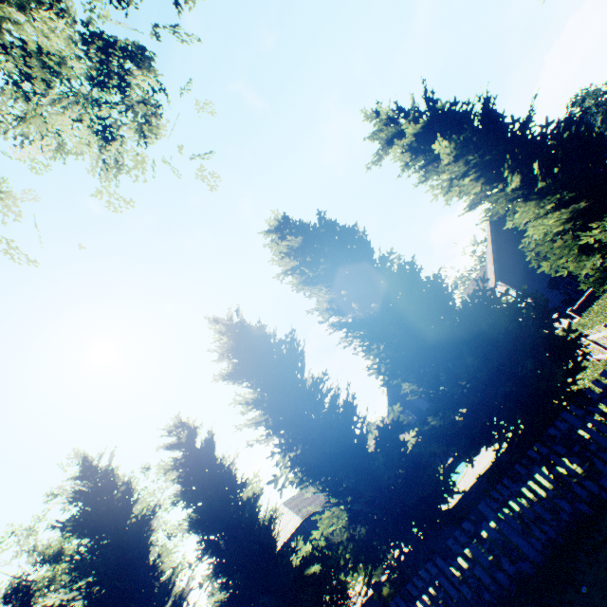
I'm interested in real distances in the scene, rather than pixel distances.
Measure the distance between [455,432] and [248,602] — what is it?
908 cm

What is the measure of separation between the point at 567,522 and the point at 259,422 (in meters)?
9.06

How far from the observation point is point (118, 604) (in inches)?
468

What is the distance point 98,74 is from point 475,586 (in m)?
13.3

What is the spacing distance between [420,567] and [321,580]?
387 cm

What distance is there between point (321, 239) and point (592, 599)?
10.2 m

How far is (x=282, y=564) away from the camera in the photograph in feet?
34.7

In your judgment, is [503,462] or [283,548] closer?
[503,462]

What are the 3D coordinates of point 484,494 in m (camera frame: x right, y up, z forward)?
(6.11, -6.46, 10.26)

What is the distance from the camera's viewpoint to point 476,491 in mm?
10375

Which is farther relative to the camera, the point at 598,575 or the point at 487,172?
the point at 487,172

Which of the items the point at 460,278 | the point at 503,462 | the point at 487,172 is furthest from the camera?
the point at 460,278

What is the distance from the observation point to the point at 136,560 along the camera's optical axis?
12.9 m

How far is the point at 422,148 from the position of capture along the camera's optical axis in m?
11.4

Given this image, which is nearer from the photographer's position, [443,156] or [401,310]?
[401,310]

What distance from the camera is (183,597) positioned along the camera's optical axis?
42.0 feet

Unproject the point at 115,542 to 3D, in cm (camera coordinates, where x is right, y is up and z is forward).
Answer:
(-753, -957, 1213)

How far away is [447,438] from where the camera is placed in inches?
314

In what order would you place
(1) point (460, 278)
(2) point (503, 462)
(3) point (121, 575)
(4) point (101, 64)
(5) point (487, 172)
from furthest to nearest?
(1) point (460, 278)
(3) point (121, 575)
(5) point (487, 172)
(2) point (503, 462)
(4) point (101, 64)

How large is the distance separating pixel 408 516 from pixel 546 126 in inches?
461

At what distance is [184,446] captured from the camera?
40.5ft

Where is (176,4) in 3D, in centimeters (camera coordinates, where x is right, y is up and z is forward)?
(-308, 729, 739)

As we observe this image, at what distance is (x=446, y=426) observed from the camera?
8055 mm
